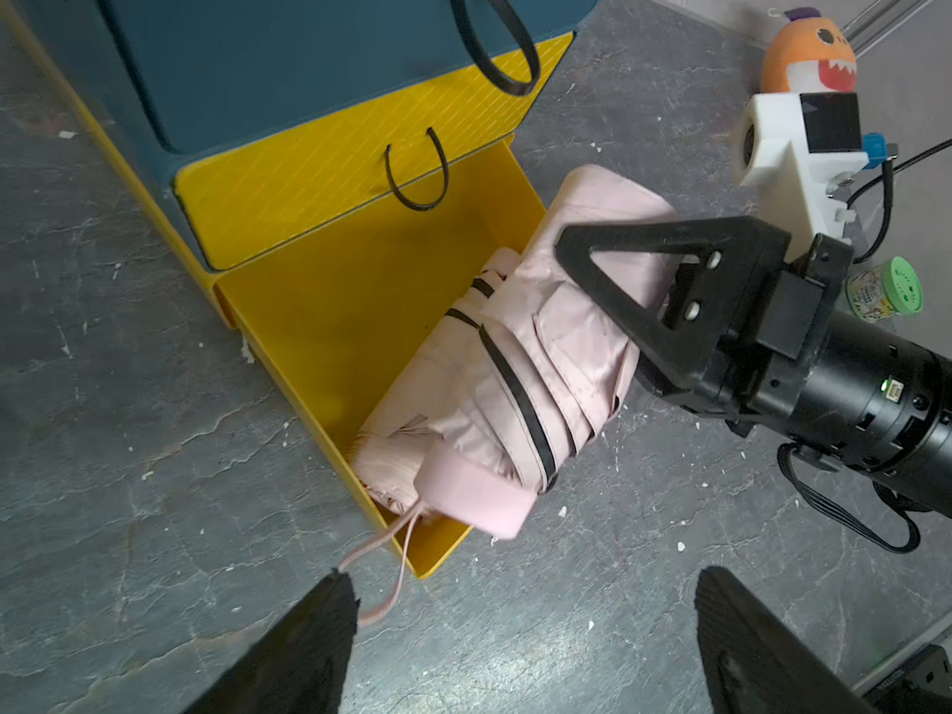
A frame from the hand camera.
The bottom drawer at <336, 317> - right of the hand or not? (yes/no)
no

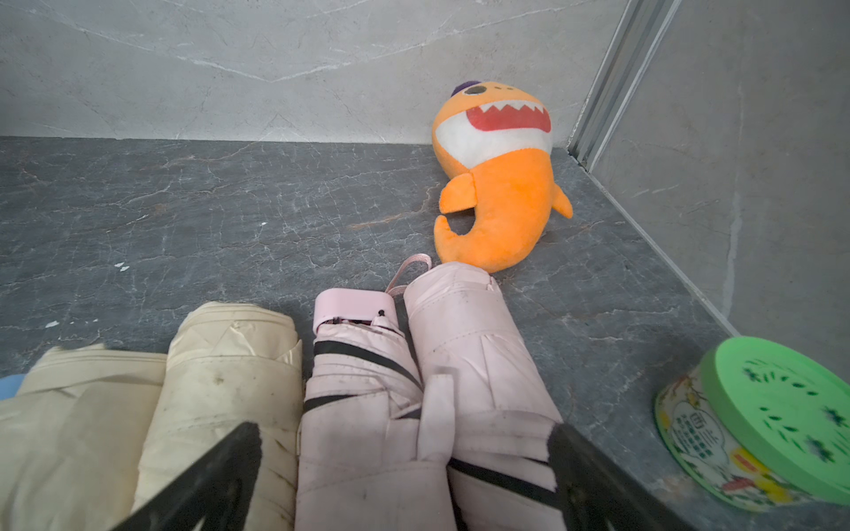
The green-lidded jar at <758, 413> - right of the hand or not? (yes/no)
yes

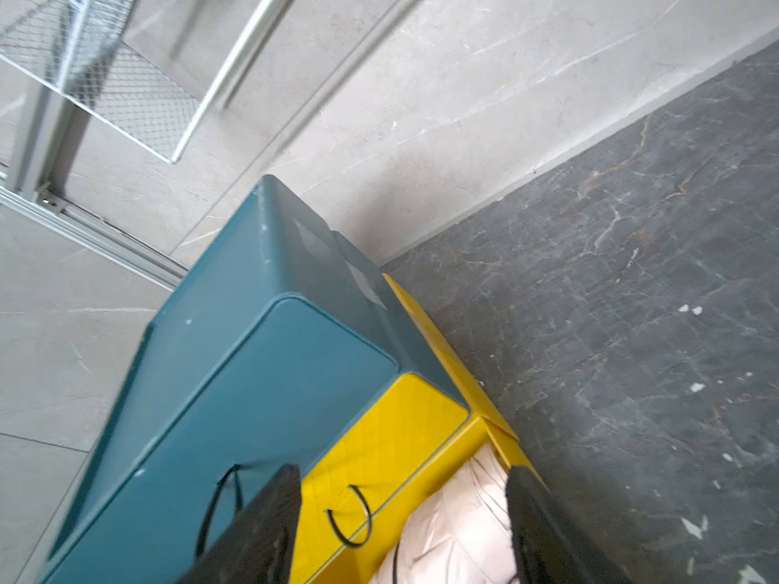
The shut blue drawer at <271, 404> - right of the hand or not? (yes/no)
no

